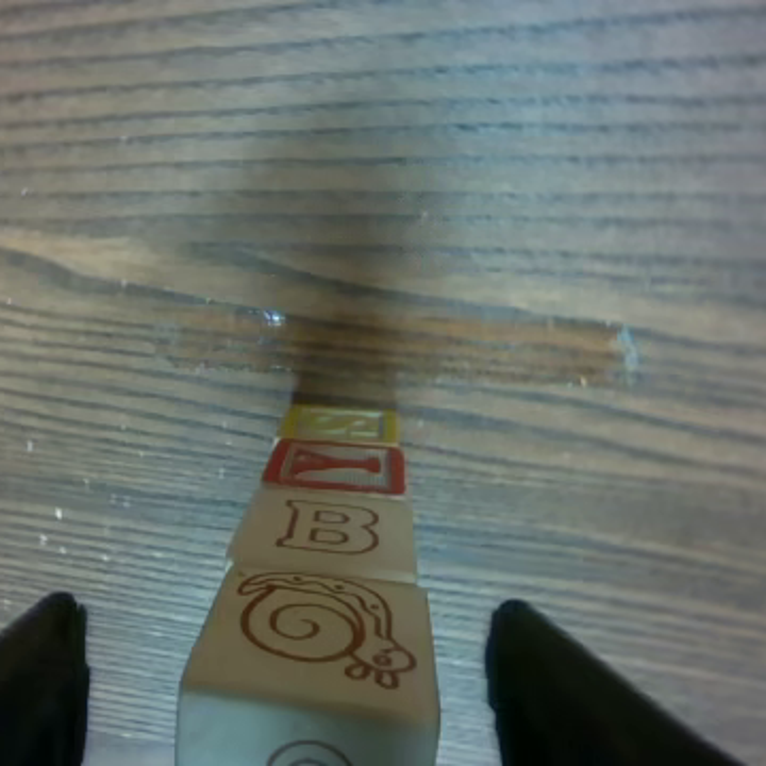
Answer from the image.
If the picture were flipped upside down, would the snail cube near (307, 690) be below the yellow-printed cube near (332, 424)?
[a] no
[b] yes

a

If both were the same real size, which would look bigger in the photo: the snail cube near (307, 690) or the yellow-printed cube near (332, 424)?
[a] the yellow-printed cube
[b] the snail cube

b

